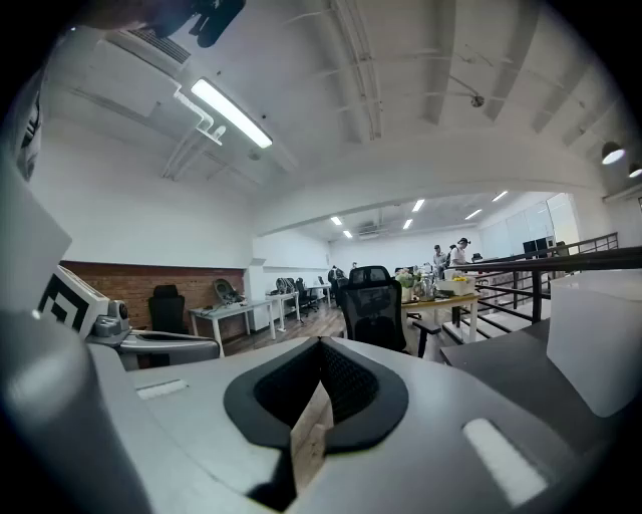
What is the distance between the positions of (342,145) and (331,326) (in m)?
3.666

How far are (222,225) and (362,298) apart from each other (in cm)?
282.4

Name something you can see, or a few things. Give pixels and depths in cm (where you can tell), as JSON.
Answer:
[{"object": "container", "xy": [597, 342]}, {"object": "chair", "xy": [373, 296], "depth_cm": 118.4}]

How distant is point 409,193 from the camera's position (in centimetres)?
212.5

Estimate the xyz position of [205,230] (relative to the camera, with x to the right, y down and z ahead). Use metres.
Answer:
(-2.069, -0.549, 2.252)

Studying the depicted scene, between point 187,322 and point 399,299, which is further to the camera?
point 187,322

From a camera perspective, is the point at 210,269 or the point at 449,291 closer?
the point at 449,291

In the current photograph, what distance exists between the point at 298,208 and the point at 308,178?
642 mm

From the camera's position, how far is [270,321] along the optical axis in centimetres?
267.8

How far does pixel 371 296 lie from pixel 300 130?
8.826 ft

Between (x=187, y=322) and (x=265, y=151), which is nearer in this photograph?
(x=187, y=322)

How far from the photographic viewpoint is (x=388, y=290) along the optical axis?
46.27 inches

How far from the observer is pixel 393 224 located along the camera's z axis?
5.898 metres

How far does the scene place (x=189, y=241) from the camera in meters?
1.978

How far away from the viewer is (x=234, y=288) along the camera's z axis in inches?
110.69

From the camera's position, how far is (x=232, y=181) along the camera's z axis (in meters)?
2.734

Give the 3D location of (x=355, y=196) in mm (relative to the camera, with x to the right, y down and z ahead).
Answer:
(547, -1109, 2434)

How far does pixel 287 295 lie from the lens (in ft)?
11.352
